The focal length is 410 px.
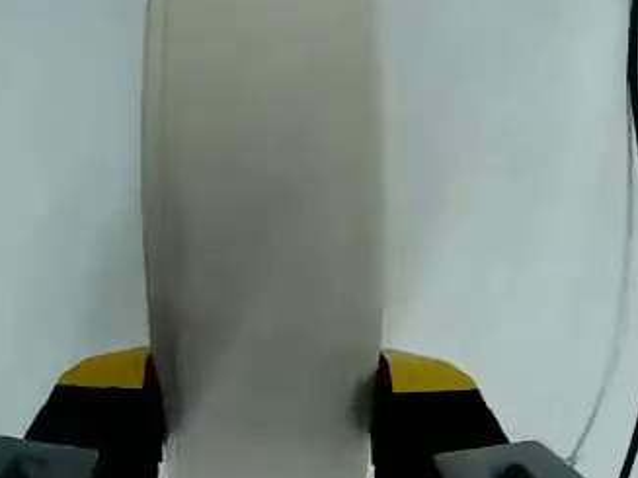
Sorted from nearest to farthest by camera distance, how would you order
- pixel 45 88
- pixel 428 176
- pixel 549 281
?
pixel 45 88, pixel 428 176, pixel 549 281

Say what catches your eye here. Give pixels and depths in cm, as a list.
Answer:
- long cream cutlery case [268,162]: 9.5 cm

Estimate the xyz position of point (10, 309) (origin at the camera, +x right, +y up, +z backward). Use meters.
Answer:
(-0.112, -0.031, -0.121)

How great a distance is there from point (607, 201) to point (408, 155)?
132mm

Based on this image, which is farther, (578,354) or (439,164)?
(578,354)

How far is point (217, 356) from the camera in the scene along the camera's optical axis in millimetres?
97

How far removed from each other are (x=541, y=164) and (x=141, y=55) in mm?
177

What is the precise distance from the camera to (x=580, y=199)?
0.181 meters

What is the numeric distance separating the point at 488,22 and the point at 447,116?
0.182 ft

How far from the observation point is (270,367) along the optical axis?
100mm

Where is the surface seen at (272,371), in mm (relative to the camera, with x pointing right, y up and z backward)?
(-11, -34, -100)

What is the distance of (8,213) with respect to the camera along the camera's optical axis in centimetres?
11.8

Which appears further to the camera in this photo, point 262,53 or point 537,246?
point 537,246

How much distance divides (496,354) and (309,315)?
0.117 m

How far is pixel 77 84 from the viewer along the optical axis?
0.396 ft

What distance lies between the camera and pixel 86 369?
0.290ft

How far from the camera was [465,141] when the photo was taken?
16.0 cm

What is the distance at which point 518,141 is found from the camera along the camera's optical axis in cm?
16.8
